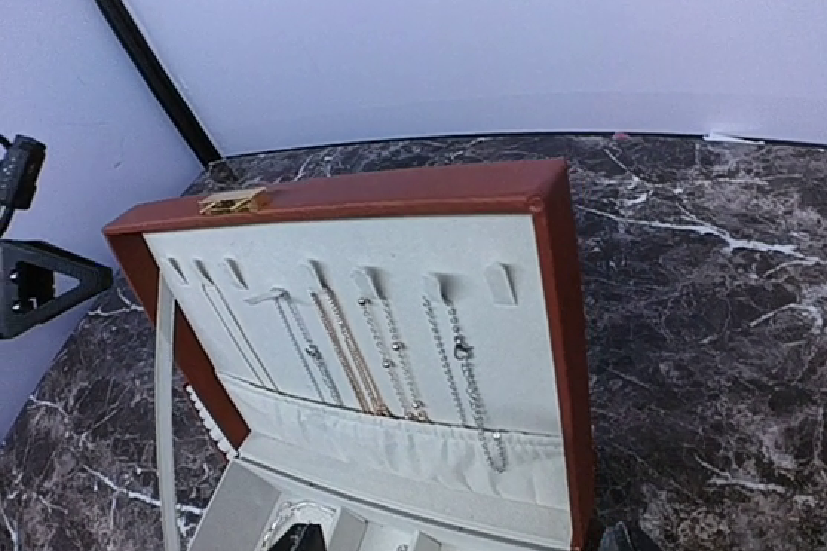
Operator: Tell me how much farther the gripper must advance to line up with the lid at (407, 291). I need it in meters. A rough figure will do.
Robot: Approx. 0.10 m.
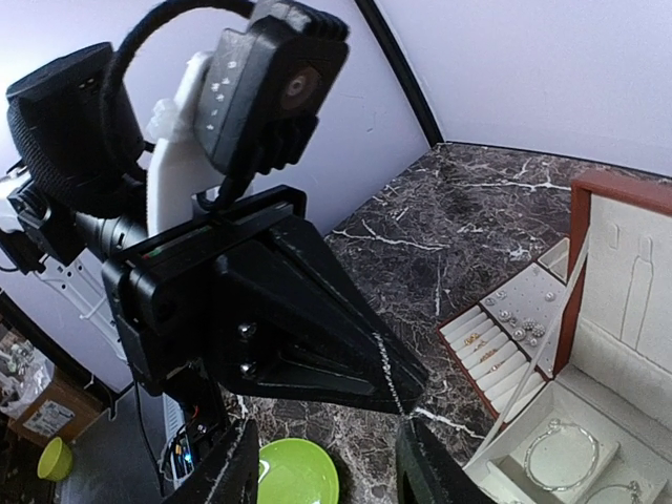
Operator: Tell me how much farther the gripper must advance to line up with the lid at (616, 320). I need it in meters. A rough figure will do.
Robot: Approx. 0.09 m.
